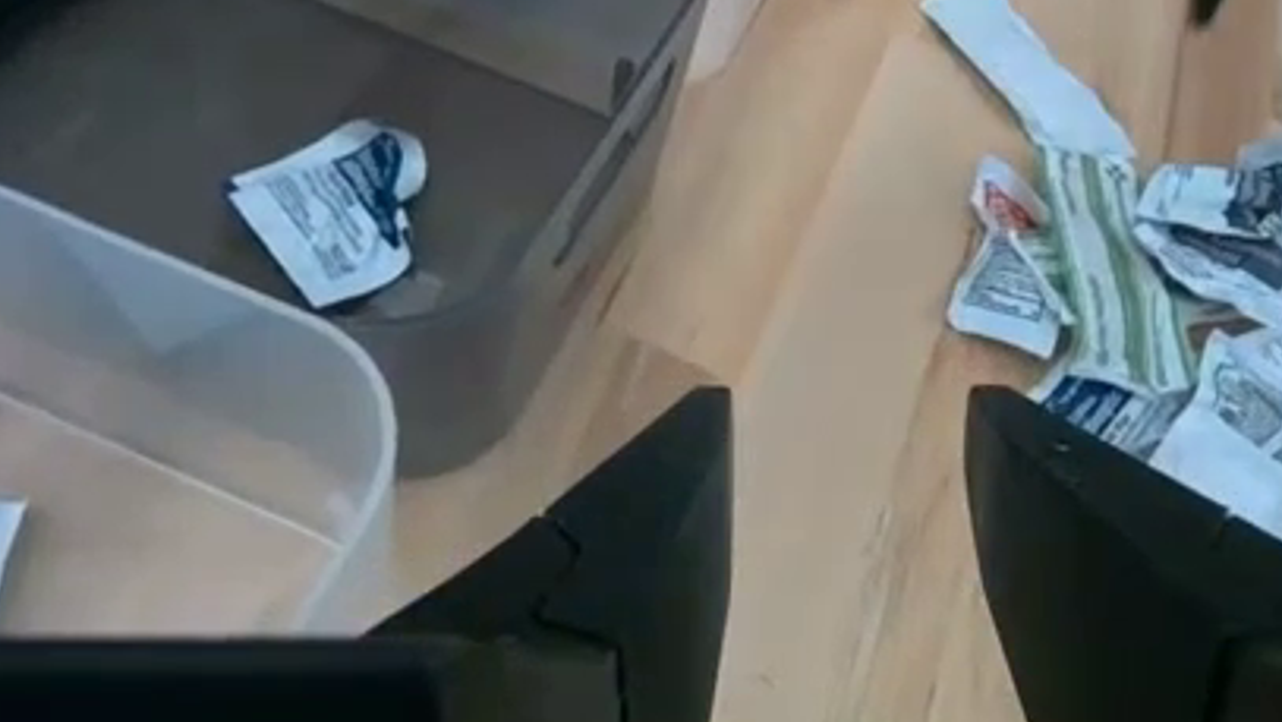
> the white packet at 319,200 how wide
Answer in millimetres.
43
> Camera distance of the white packet at 319,200, in millimetres?
250
